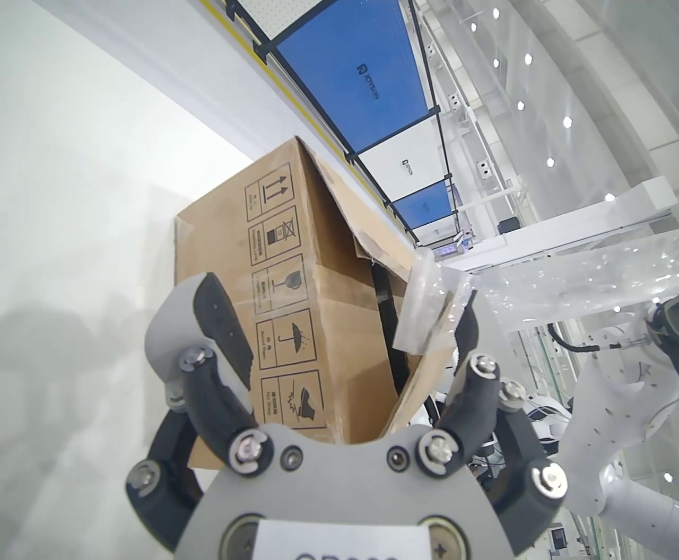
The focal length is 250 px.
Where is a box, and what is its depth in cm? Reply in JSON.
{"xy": [290, 242], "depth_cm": 17.5}
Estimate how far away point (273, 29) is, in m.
1.76
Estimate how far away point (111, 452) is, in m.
0.17
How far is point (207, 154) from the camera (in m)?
0.32
